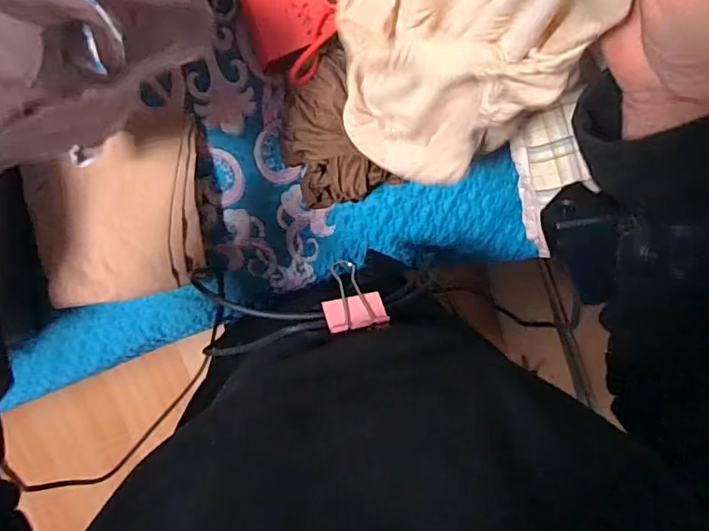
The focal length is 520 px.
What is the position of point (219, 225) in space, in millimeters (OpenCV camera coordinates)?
(-130, -39, 503)

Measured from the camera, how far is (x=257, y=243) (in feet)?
1.669

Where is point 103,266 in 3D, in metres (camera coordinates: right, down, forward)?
(-0.226, 0.001, 0.471)

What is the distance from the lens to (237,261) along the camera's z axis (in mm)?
515

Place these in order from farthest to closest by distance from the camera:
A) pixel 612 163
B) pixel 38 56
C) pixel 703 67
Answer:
pixel 38 56, pixel 612 163, pixel 703 67

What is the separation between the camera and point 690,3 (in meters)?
0.179

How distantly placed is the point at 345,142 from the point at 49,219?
0.273 metres

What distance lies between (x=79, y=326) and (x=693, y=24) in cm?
53.9

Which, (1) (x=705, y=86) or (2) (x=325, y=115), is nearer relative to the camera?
(1) (x=705, y=86)

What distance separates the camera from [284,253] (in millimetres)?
520

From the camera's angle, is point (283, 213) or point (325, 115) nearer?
point (325, 115)

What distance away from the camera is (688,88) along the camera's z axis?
20.3cm

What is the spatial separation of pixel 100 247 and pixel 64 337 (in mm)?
123

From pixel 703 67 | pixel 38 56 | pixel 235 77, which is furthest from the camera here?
pixel 235 77

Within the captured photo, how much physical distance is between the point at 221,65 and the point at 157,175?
121 millimetres

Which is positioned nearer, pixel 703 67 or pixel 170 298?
pixel 703 67

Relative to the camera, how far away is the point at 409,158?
1.363 feet

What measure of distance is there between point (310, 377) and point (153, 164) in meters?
0.239

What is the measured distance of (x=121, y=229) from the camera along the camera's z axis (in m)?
0.463

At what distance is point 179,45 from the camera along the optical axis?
38.4cm

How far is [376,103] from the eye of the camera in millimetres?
395

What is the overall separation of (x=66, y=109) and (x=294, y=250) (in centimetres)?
26.0

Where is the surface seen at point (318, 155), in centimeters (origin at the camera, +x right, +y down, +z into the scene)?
(-3.2, -9.6, 45.4)
